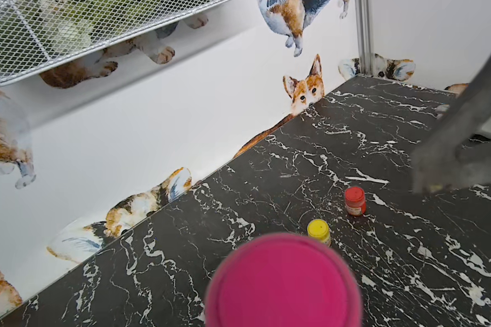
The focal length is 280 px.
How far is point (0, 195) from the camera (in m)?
0.459
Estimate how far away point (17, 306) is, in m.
0.515
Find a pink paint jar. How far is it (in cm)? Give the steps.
Location: (282, 294)
Edge pixels: (206, 318), (361, 318)
Size in pixels = 361 - 206 = 155 px
Actual size ≈ 3.5 cm
Distance from the camera = focal length * actual size / size in pixels = 280 * 3.5 / 155 = 6.3 cm
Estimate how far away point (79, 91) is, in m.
0.495
